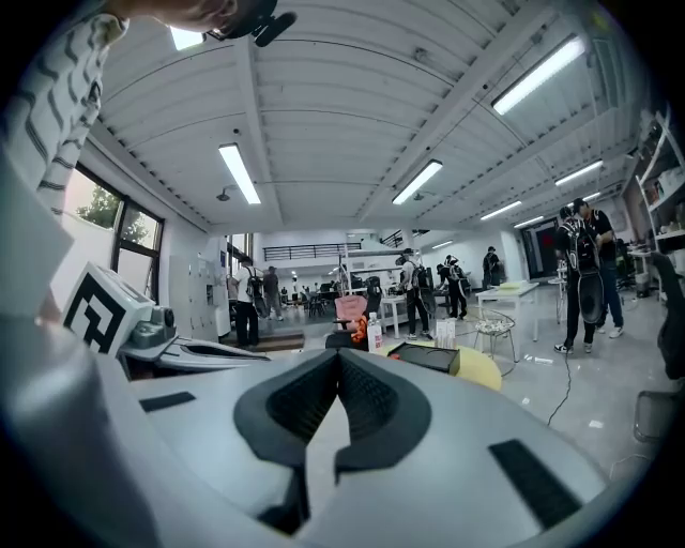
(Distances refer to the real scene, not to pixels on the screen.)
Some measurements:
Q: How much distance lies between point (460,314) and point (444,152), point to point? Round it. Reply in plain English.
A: They're about 3.3 meters apart.
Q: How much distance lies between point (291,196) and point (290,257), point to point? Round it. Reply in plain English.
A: They're about 2.2 meters apart.
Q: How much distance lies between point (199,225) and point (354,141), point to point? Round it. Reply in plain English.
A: They're about 3.6 meters apart.
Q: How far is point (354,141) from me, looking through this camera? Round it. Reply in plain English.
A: About 1.8 meters from the camera.
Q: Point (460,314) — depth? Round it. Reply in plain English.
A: I'd say 3.2 meters.
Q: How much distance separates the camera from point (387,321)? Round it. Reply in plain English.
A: Around 3.4 meters.
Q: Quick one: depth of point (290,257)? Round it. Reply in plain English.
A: Roughly 4.7 meters from the viewpoint.
